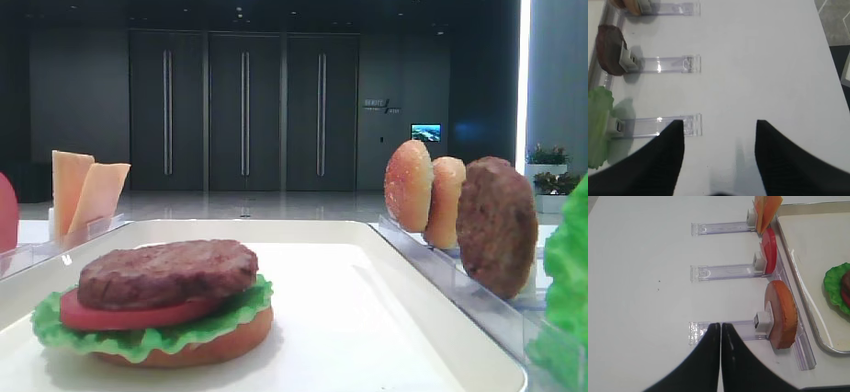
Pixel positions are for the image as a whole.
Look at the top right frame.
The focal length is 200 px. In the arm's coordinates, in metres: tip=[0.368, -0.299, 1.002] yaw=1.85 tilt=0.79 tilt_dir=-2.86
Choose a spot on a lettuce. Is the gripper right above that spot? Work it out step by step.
Lettuce: at (597, 123)
Where the gripper would land: (718, 162)
Error right in the image ≈ -0.170 m
Error up in the image ≈ 0.047 m
Image right, in the arm's axes = (cos(yaw), sin(yaw)) = (cos(1.85), sin(1.85)) = (-0.276, 0.961)
Image up, in the arm's axes = (-sin(yaw), cos(yaw)) = (-0.961, -0.276)
Move = error right × image right + error up × image up = -0.170 × (-0.276, 0.961) + 0.047 × (-0.961, -0.276) = (0.002, -0.176) m
Goal = tip + move = (0.368, -0.299) + (0.002, -0.176) = (0.370, -0.475) m
Length of the move = √(0.002² + (-0.176)²) = 0.176 m
Lined up (within 0.02 m)? 0.176 ≥ 0.02, so no
